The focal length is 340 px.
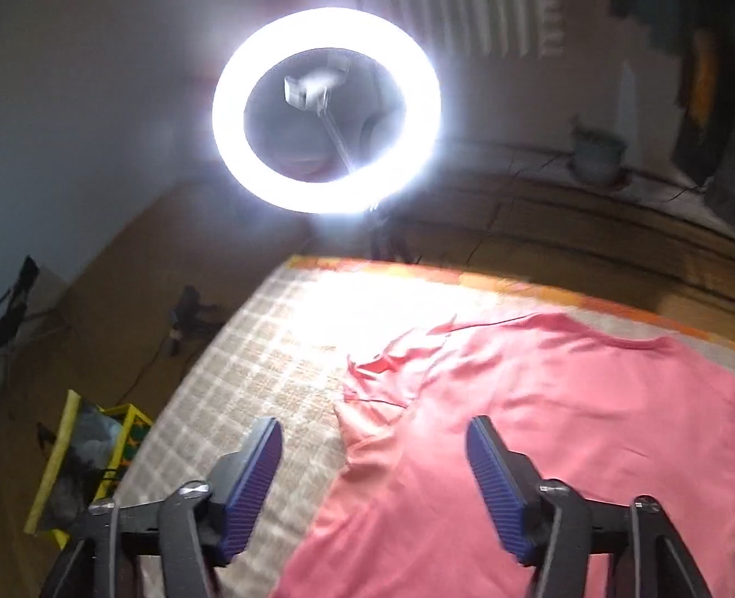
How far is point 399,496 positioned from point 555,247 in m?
0.901

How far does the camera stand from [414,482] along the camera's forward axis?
0.251 meters

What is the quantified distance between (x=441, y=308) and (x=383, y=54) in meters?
0.295

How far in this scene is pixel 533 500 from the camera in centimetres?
6.3

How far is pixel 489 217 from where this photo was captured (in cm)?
104.0

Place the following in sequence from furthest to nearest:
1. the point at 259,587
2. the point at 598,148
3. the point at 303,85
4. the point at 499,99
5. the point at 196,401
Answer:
the point at 499,99, the point at 598,148, the point at 196,401, the point at 303,85, the point at 259,587

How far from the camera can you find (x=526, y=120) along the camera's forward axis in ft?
3.298

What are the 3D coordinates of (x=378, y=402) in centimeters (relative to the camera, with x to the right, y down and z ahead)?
(1.1, 9.9, 31.7)

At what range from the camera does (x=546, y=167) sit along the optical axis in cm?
78.9

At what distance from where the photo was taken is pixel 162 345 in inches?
37.00

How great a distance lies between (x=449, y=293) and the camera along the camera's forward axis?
0.400 metres

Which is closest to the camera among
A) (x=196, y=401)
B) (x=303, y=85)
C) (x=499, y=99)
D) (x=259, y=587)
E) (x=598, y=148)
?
(x=259, y=587)

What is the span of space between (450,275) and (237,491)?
1.268ft

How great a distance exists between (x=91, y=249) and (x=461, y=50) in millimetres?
2198

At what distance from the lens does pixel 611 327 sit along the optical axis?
304 mm

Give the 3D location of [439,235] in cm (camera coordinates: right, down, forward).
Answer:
(22.2, -19.9, 102.8)

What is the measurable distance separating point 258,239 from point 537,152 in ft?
3.298

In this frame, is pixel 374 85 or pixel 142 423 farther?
pixel 142 423

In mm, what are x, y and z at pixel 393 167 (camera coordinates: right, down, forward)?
(31, -164, 403)

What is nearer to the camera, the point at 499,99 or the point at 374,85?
the point at 374,85

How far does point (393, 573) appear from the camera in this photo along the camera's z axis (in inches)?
7.81

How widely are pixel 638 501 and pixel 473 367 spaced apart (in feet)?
0.869
